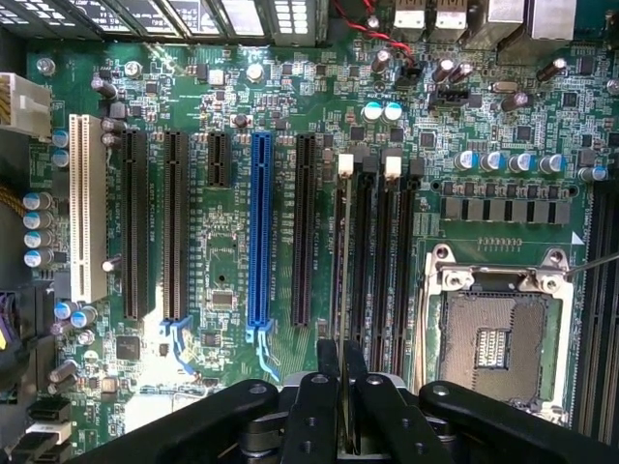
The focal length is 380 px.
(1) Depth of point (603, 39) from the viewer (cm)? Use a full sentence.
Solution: As far as I can tell, point (603, 39) is 17.8 centimetres from the camera.
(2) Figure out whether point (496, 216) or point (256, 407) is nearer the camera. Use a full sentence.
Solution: Weighing point (256, 407) against point (496, 216) for camera distance, the nearer is point (256, 407).
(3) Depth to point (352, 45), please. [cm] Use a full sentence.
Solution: The camera sees point (352, 45) at a depth of 17.9 centimetres.
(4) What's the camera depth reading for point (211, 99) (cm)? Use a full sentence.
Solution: From the viewpoint of this photo, point (211, 99) is 18.2 centimetres away.
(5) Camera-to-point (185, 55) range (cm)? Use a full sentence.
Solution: Measured from the camera, point (185, 55) is 18.1 centimetres away.
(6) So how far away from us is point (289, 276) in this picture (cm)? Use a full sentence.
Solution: Measured from the camera, point (289, 276) is 19.0 centimetres away.
